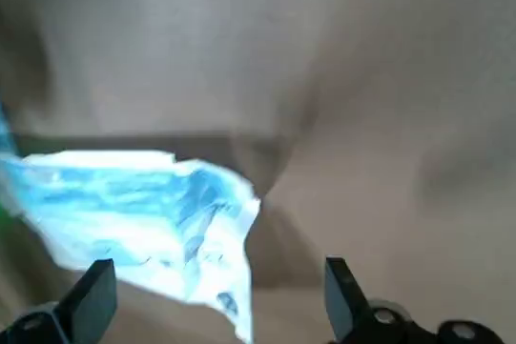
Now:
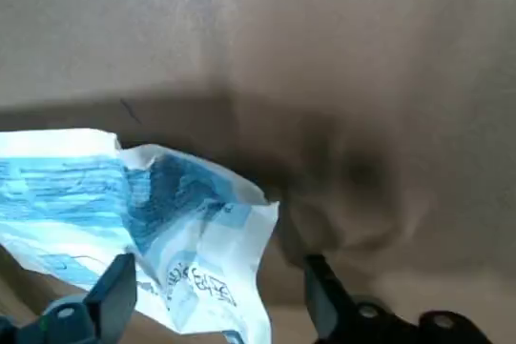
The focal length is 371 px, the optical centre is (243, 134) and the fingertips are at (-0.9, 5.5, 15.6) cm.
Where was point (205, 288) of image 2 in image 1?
[209, 261]
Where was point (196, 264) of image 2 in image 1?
[203, 244]
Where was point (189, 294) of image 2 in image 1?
[197, 269]
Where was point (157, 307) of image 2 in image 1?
[173, 281]
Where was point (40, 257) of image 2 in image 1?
[89, 245]
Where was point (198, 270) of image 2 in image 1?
[205, 248]
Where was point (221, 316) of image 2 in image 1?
[217, 279]
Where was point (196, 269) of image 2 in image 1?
[203, 248]
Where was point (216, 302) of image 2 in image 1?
[215, 269]
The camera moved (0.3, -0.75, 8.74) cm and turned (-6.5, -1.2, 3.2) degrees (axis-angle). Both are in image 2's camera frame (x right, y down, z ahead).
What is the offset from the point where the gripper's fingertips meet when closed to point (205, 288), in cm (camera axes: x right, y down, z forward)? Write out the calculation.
In image 1: (209, 261)
Lens distortion: small
With the camera's turn undone = (209, 261) rotated by (6.5, 1.2, -3.2) degrees = (224, 217)
Shift in y = 217 − 288 = -71 px
Pixels from centre = 217 − 134 = 83 px
Depth = (focal length × move down − pixels from centre × move ahead) ÷ shift = (371 × (-0.75) − 83 × 8.74) ÷ (-71) = (-278.25 − 725.42) ÷ (-71) = -1003.67 ÷ (-71) = 14.1 cm
Right of the camera = (x − centre x) × depth ÷ focal length = (205 − 243) × 14.1 ÷ 371 = -1.4 cm
Down from the camera = (y − centre y) × depth ÷ focal length = (288 − 134) × 14.1 ÷ 371 = 5.9 cm
Offset = (right, down, depth) − fingertips = (-1.4, 5.9, 14.1) − (-0.9, 5.5, 15.6) = (-0.5, 0.4, -1.5) cm
Is that point where the fingertips would close? yes
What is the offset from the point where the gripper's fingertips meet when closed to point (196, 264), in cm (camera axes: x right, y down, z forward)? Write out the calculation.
In image 1: (203, 244)
Lens distortion: small
With the camera's turn undone = (203, 244) rotated by (6.5, 1.2, -3.2) degrees = (217, 201)
Shift in y = 201 − 264 = -63 px
Pixels from centre = 201 − 134 = 67 px
Depth = (focal length × move down − pixels from centre × move ahead) ÷ shift = (371 × (-0.75) − 67 × 8.74) ÷ (-63) = (-278.25 − 585.58) ÷ (-63) = -863.83 ÷ (-63) = 13.7 cm
Right of the camera = (x − centre x) × depth ÷ focal length = (196 − 243) × 13.7 ÷ 371 = -1.7 cm
Down from the camera = (y − centre y) × depth ÷ focal length = (264 − 134) × 13.7 ÷ 371 = 4.8 cm
Offset = (right, down, depth) − fingertips = (-1.7, 4.8, 13.7) − (-0.9, 5.5, 15.6) = (-0.8, -0.7, -1.9) cm
Is that point where the fingertips would close? yes
